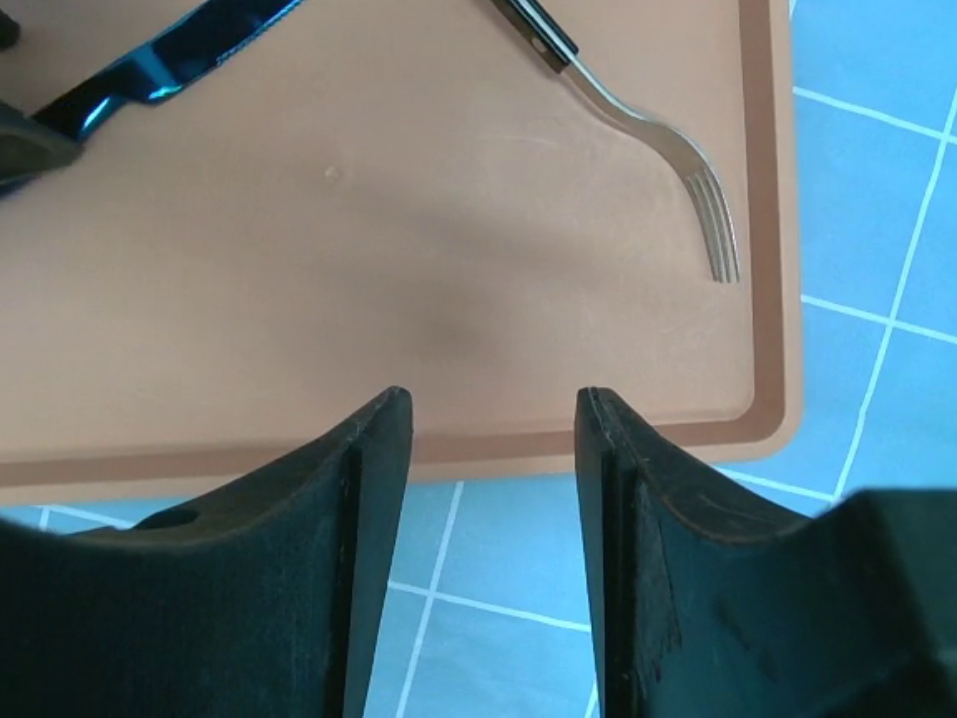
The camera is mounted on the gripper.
The rectangular orange tray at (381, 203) sits 0.126 m from the gripper's fingertips.
The approach-axis offset between the TCP and the shiny blue knife is 0.161 m.
The lateral move that lines the hand up with the shiny blue knife is 0.096 m left.
